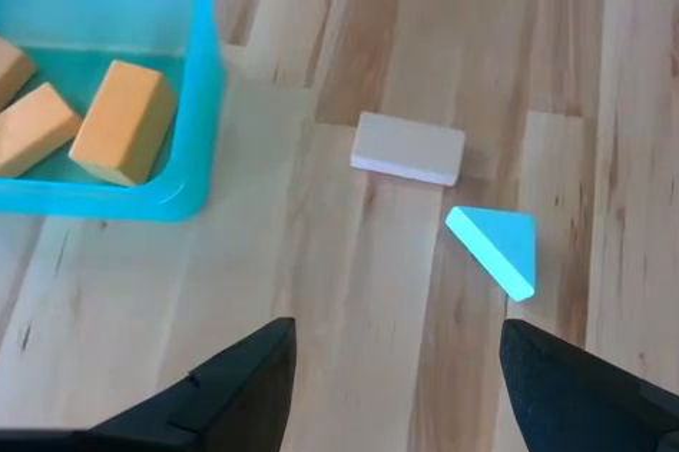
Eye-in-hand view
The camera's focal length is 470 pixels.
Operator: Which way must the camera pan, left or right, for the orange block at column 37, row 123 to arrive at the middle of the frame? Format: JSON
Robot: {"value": "left"}
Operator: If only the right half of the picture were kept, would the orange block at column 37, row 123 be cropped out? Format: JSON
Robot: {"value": "yes"}
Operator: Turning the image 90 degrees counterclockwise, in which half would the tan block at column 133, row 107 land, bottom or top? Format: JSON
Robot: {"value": "bottom"}
